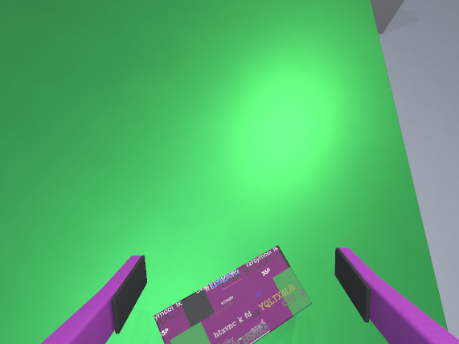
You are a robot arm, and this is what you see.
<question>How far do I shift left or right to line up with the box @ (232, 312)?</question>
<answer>left 0.005 m</answer>
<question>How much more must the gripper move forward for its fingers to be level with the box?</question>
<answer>0.011 m</answer>
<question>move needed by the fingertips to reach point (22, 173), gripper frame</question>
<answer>left 0.157 m; up 0.034 m; forward 0.074 m</answer>
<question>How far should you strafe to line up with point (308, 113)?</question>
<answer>right 0.066 m</answer>
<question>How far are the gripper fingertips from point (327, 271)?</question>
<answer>0.092 m</answer>
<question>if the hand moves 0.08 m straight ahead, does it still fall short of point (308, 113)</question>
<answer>yes</answer>
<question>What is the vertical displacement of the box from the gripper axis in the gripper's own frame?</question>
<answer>down 0.035 m</answer>
